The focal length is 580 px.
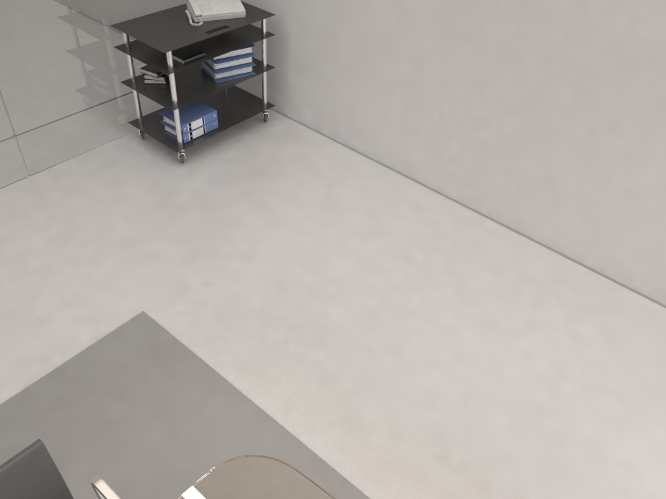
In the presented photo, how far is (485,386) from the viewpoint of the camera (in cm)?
292

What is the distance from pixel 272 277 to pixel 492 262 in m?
1.38

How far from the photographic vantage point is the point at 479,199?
393cm

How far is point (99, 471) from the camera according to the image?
2.45 meters

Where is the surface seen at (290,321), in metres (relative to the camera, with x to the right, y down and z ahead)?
(-0.23, 0.40, 3.14)

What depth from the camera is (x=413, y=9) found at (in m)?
3.55

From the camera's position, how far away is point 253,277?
11.1 ft

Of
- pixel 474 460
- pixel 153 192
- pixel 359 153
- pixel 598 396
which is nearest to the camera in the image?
pixel 474 460

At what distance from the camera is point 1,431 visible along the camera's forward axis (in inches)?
101

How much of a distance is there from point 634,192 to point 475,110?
3.41ft

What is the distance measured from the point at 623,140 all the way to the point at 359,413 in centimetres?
202

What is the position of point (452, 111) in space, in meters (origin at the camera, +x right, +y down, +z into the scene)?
(0.77, -0.89, 3.73)

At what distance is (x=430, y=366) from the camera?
9.79ft

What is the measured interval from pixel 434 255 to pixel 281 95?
6.51ft

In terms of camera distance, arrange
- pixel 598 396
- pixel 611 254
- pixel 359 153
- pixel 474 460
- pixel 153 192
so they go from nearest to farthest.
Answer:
pixel 474 460
pixel 598 396
pixel 611 254
pixel 153 192
pixel 359 153

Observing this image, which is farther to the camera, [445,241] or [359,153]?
[359,153]

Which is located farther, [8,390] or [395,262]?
[395,262]

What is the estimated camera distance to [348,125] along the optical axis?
4383 mm

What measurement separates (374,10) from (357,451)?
2.71 meters

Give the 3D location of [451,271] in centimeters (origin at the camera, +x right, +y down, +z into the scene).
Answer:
(72, 13, 353)

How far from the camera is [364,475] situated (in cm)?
253

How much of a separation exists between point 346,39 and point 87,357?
264cm

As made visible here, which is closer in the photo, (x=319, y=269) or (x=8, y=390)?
(x=8, y=390)
